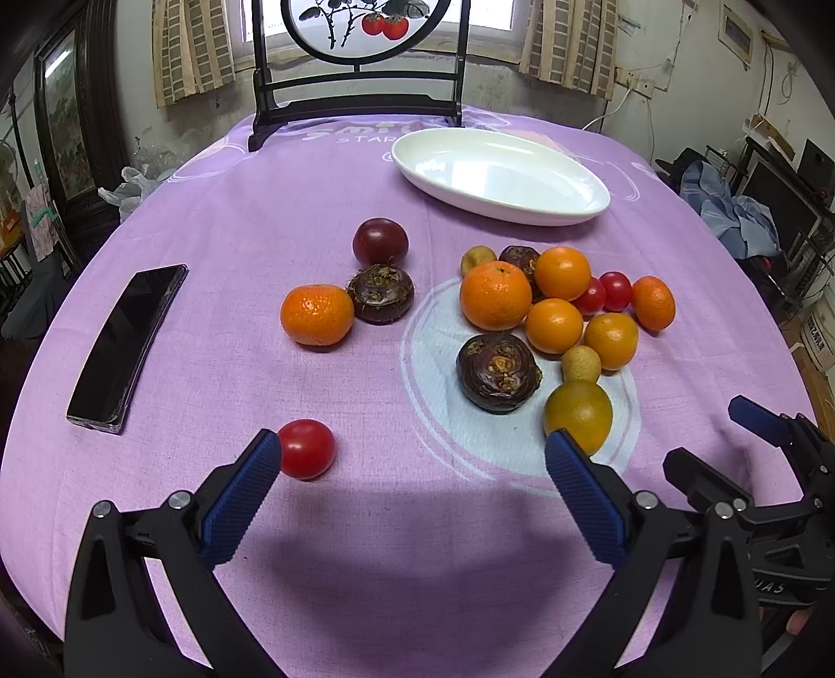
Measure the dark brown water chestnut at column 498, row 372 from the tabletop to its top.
0.022 meters
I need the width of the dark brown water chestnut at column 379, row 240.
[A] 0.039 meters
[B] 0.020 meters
[A]
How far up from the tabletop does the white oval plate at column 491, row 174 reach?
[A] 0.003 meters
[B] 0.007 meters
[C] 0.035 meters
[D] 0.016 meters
[C]
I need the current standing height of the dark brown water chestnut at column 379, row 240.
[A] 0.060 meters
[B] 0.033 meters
[B]
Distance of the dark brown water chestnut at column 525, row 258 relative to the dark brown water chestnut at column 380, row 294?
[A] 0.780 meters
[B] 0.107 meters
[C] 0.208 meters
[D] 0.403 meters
[B]
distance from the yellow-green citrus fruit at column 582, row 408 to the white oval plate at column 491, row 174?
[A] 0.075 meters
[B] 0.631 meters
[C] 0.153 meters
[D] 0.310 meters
[D]
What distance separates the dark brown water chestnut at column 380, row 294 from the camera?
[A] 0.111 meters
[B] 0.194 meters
[B]
